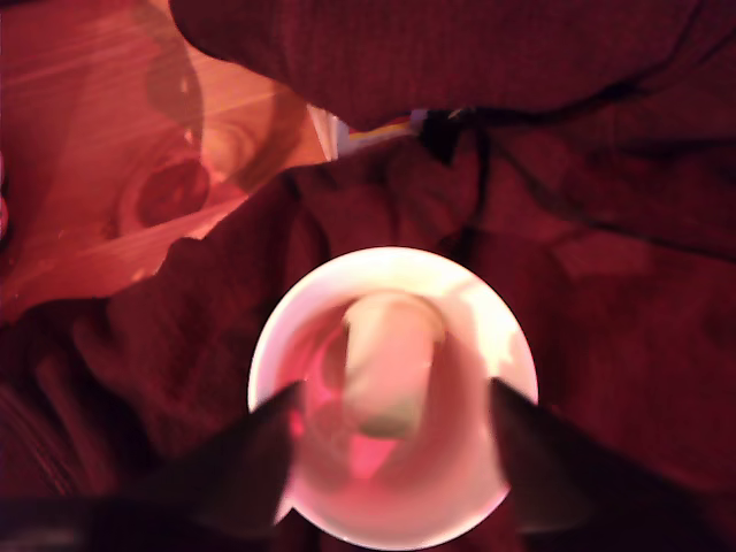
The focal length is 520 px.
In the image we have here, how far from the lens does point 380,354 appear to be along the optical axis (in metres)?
0.171

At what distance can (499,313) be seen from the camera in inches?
6.10

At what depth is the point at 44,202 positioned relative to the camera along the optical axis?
0.238m

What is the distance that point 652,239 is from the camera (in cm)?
24.7

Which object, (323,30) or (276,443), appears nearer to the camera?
(276,443)

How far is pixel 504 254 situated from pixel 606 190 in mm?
58

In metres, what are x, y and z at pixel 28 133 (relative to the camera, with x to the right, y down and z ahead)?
(-0.163, -0.069, 0.247)

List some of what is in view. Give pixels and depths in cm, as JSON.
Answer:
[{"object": "pale capsule", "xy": [388, 358], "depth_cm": 17.1}]

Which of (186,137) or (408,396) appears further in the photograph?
(186,137)

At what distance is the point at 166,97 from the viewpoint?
257mm

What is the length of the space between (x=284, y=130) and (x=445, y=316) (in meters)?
0.138

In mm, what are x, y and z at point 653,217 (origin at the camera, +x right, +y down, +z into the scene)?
(132, -29, 244)

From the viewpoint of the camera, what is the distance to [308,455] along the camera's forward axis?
155 mm

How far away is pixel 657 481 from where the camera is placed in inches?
3.15

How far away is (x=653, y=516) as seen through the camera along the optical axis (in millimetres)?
61

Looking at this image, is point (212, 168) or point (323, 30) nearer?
point (323, 30)

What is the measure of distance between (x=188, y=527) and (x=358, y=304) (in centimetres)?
10.8

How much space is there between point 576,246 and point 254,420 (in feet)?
0.620
